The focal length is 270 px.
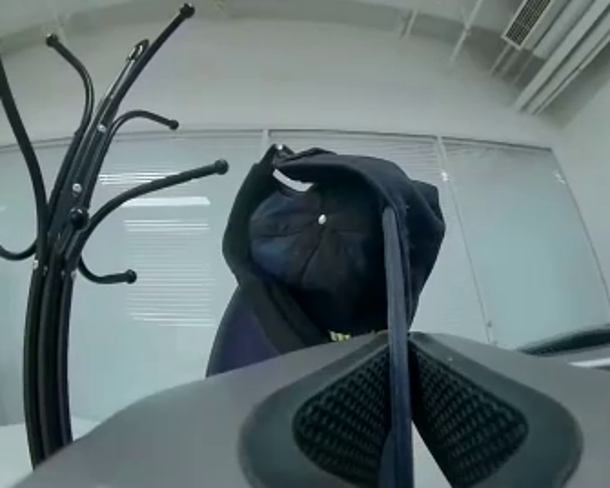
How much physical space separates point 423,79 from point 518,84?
1.008 m

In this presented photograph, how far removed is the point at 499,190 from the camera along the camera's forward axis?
4.679 ft

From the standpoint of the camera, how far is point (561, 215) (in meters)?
1.337

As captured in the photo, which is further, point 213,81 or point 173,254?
point 213,81

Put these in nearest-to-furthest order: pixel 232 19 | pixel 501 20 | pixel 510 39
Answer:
pixel 510 39 < pixel 501 20 < pixel 232 19

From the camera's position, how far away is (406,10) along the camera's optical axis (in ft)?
5.095

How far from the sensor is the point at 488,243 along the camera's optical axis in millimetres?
1344

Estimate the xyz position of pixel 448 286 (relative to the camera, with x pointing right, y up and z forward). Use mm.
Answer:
(727, -247, 1304)

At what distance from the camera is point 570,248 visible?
1.276 m

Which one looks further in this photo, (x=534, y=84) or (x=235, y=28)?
(x=235, y=28)

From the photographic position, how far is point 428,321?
1.271 meters

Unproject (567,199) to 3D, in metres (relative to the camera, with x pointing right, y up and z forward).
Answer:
(1.854, 0.265, 1.363)

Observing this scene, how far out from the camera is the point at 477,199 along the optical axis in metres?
1.420

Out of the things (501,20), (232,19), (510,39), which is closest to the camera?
(510,39)

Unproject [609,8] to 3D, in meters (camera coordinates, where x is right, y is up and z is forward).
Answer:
(1.715, 1.431, 0.581)

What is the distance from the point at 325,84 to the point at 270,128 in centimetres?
51.1

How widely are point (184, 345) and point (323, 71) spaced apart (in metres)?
1.817

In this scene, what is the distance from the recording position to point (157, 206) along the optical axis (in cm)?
149.3

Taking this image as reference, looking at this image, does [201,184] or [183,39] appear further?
[183,39]

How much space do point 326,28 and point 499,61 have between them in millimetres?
1578

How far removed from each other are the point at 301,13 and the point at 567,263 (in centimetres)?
279.4

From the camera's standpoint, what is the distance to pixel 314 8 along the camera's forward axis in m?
1.781

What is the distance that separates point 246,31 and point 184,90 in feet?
2.357
